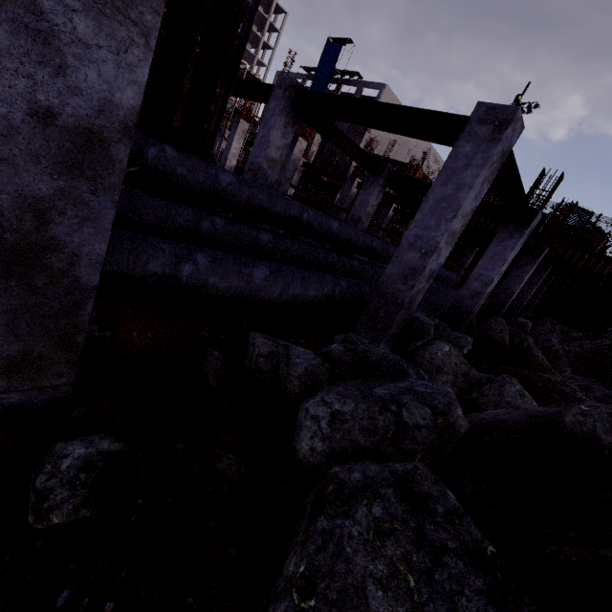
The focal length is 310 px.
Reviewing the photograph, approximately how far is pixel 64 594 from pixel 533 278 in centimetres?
1991

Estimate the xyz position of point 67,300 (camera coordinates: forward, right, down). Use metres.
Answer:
(1.74, -1.36, -0.03)

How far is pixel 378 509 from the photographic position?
1.55m

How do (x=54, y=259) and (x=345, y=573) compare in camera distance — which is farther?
(x=54, y=259)

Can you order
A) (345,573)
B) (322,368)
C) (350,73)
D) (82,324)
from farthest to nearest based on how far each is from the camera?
(350,73), (322,368), (82,324), (345,573)

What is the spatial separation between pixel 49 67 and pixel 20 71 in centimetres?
10

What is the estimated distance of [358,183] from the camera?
1783cm

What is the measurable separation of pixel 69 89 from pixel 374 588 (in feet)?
8.14

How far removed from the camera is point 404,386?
2537mm

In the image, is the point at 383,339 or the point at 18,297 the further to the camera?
the point at 383,339

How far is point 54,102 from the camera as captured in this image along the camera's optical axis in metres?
1.31

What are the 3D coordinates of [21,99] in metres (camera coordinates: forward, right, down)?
(1.25, -1.16, -0.84)

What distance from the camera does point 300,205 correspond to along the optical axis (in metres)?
6.71

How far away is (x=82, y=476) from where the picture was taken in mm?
1518

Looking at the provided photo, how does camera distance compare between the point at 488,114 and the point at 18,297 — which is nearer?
the point at 18,297

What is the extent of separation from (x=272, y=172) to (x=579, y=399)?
875 inches

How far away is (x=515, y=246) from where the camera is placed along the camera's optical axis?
8.34 m

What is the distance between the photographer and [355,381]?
2658 mm

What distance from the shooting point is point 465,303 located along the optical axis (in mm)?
9086

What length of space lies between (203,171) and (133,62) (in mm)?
3647

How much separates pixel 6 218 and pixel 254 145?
24.4 ft

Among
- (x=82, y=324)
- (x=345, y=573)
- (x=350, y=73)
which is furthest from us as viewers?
(x=350, y=73)

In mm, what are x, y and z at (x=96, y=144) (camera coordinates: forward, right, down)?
(1474, -1011, -776)
